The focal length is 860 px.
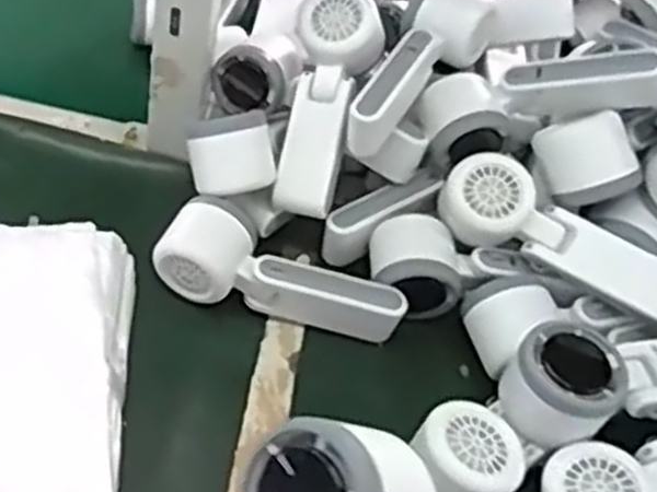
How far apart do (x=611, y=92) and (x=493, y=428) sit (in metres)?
0.24

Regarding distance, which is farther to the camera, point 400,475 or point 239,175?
point 239,175

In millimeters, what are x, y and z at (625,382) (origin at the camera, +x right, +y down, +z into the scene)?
(163, 74, 540)

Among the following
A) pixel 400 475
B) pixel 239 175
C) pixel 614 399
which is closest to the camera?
pixel 400 475

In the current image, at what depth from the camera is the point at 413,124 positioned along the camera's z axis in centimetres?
66.1

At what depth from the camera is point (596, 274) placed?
0.60 m

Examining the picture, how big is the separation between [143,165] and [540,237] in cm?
28.9

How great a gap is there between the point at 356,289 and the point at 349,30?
0.599 feet

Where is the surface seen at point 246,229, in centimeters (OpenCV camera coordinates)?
(-5.9, -1.3, 61.1)

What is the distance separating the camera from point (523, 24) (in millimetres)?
677

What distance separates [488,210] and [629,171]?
0.09 metres

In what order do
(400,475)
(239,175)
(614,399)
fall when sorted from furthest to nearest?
(239,175)
(614,399)
(400,475)

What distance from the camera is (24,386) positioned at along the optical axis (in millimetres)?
492

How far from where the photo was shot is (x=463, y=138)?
0.62m

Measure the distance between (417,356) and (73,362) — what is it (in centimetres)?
24.5

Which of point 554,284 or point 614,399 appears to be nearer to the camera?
point 614,399

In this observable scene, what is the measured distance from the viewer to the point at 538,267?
624 millimetres

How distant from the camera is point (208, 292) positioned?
585 millimetres

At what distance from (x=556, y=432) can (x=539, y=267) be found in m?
0.12

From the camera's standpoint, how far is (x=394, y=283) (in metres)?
0.60

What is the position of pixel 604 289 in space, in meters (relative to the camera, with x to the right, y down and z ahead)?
(0.172, 0.024, 0.602)

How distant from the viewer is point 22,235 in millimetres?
556

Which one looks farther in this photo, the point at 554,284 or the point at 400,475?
the point at 554,284
